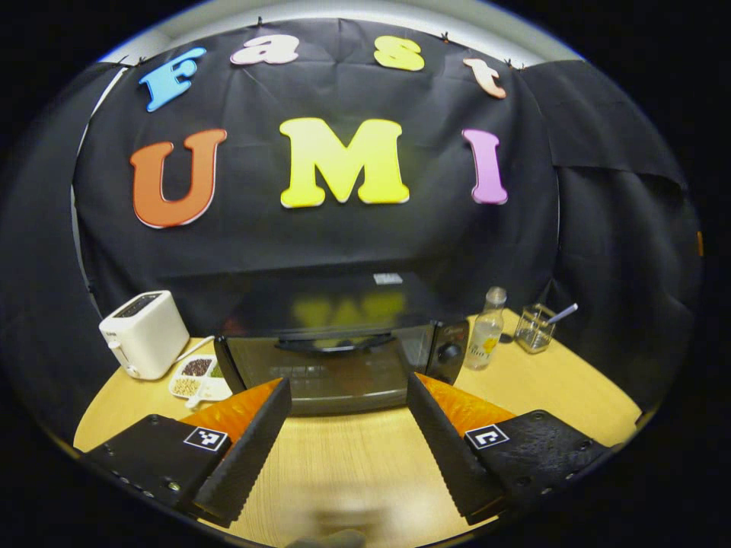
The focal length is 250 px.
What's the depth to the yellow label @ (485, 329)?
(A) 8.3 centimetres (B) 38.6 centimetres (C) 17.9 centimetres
(B)
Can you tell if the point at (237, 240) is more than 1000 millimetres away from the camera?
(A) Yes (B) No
(B)
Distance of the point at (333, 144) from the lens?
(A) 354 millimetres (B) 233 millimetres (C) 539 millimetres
(C)
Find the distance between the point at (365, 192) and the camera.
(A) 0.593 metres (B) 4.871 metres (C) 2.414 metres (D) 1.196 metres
(A)
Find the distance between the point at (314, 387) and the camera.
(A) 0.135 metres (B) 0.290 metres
(B)
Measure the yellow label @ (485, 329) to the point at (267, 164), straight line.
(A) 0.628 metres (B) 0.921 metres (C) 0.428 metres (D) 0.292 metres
(A)
